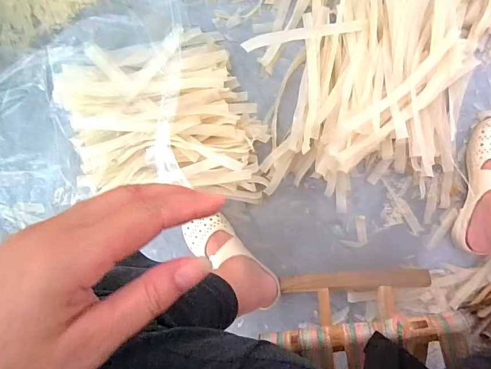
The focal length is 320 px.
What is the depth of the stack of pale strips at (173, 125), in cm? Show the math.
Edge pixels: (62, 106), (257, 106)
True span ≈ 35.6 cm
Span in the image = 257 - 62 = 195 px
Depth = focal length * true span / span in the image = 320 * 35.6 / 195 = 58.4 cm
